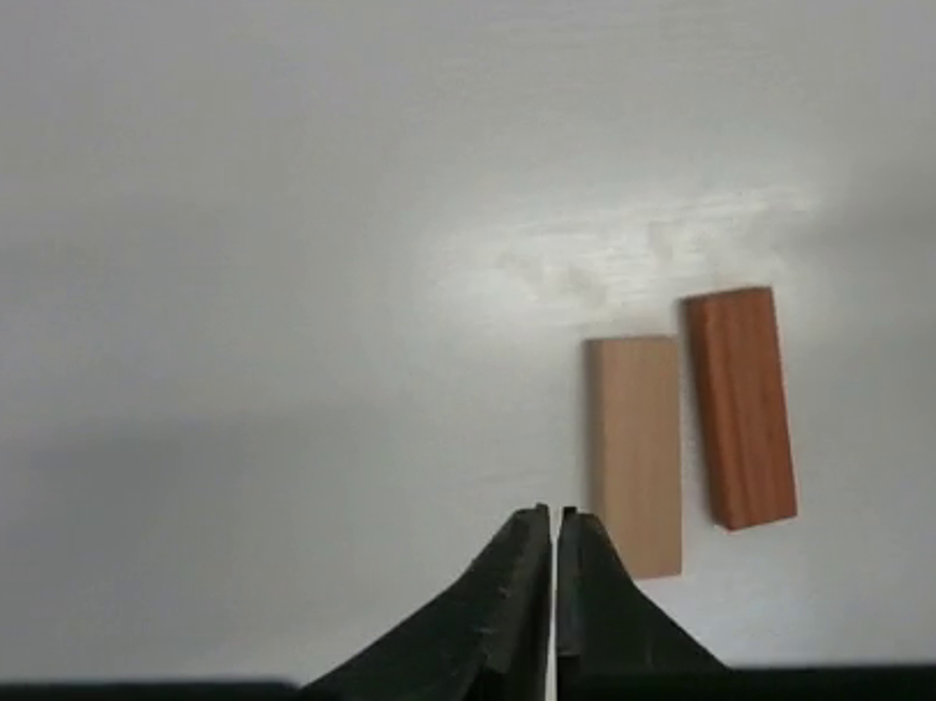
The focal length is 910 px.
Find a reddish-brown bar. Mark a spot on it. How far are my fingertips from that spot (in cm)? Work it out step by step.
Where the fingertips would meet: pixel (552, 528), depth ~ 14.9 cm
Reddish-brown bar: pixel (731, 327), depth ~ 33.0 cm
Forward = object depth - fingertip depth = 33.0 - 14.9 = 18.1 cm
Right of the fingertips ~ 5.7 cm
Down from the fingertips ~ -5.0 cm
Total distance = sqrt(forward**2 + right**2 + down**2) = sqrt(18.1**2 + 5.7**2 + (-5.0)**2) = 19.6 cm
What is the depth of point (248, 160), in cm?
29.4
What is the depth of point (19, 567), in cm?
29.3
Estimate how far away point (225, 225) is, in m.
0.295
